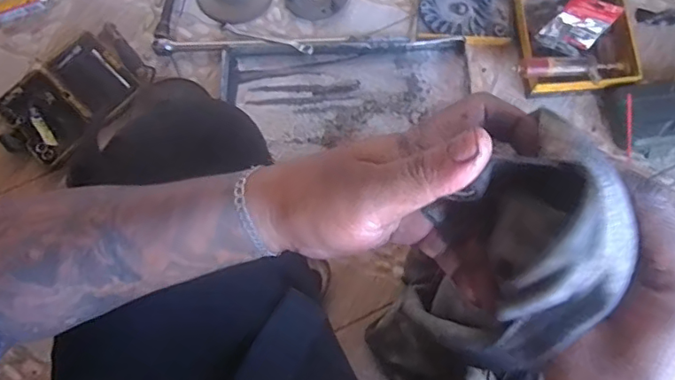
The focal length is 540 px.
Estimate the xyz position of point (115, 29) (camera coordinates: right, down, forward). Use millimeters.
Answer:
(-364, -266, 889)

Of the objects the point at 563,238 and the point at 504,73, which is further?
the point at 504,73

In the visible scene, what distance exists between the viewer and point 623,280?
21.5cm

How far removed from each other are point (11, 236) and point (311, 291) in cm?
19.3

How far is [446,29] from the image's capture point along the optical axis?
33.94 inches

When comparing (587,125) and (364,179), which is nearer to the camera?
(364,179)

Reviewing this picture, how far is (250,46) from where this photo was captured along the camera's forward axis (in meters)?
0.88

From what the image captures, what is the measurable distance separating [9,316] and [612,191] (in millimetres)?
317

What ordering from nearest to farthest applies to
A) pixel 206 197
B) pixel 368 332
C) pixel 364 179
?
pixel 364 179 < pixel 206 197 < pixel 368 332

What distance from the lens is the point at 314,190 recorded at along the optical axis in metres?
0.25

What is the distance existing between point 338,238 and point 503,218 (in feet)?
0.24

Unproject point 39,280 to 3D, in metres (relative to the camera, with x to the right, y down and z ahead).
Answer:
(-0.163, 0.049, 0.305)

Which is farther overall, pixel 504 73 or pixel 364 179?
pixel 504 73

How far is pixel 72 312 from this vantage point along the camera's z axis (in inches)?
12.67

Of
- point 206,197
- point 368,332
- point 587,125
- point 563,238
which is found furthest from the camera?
point 587,125

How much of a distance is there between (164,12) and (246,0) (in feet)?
0.45

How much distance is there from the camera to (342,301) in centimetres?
79.3

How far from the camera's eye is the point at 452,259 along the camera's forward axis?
29.9cm

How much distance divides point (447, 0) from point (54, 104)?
655 millimetres

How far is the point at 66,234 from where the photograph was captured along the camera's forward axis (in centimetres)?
30.4

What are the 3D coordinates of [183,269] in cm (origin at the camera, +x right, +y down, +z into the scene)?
(-8.5, 4.4, 30.7)

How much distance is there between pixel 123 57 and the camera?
884 millimetres

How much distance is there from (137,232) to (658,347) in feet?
0.82
